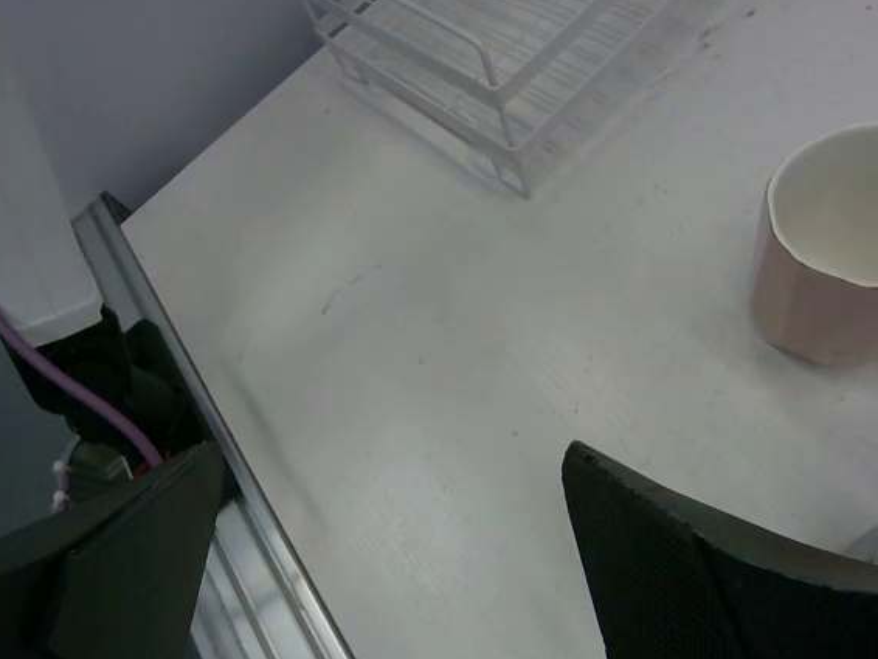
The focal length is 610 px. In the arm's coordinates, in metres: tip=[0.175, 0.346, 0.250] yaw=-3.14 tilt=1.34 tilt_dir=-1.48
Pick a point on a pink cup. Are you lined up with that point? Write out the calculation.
Pink cup: pixel (807, 228)
Spot straight below the gripper: (549, 572)
Error right in the image ≈ 0.151 m
Error up in the image ≈ 0.139 m
Image right, in the arm's axes = (cos(yaw), sin(yaw)) = (cos(-3.14), sin(-3.14)) = (-1.000, -0.002)
Image up, in the arm's axes = (-sin(yaw), cos(yaw)) = (0.002, -1.000)
Move = error right · image right + error up · image up = 0.151 · (-1.000, -0.002) + 0.139 · (0.002, -1.000) = (-0.151, -0.139) m
New position = tip + move = (0.175, 0.346) + (-0.151, -0.139) = (0.024, 0.207) m
Length of the move = √((-0.151)² + (-0.139)²) = 0.205 m
Lined up (within 0.02 m)? 0.205 ≥ 0.02, so no
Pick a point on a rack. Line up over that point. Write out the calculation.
Rack: pixel (525, 69)
Spot straight below the gripper: (549, 572)
Error right in the image ≈ 0.034 m (measured parallel to the ground, though from here the point appears left of the landing spot)
Error up in the image ≈ 0.269 m
Image right, in the arm's axes = (cos(yaw), sin(yaw)) = (cos(-3.14), sin(-3.14)) = (-1.000, -0.002)
Image up, in the arm's axes = (-sin(yaw), cos(yaw)) = (0.002, -1.000)
Move = error right · image right + error up · image up = 0.034 · (-1.000, -0.002) + 0.269 · (0.002, -1.000) = (-0.033, -0.269) m
New position = tip + move = (0.175, 0.346) + (-0.033, -0.269) = (0.142, 0.077) m
Length of the move = √((-0.033)² + (-0.269)²) = 0.271 m
Lined up before the move (within 0.02 m)? 0.271 ≥ 0.02, so no
